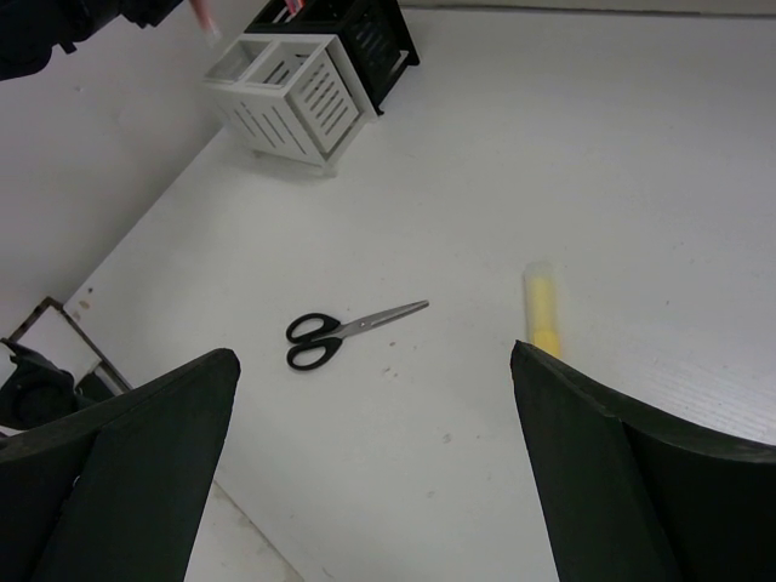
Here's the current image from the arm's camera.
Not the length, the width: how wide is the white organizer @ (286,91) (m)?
About 0.210 m
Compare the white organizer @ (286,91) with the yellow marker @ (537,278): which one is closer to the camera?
The yellow marker
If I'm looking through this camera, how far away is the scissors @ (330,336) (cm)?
About 49.6 cm
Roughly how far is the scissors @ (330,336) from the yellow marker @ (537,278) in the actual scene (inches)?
About 8.4 in
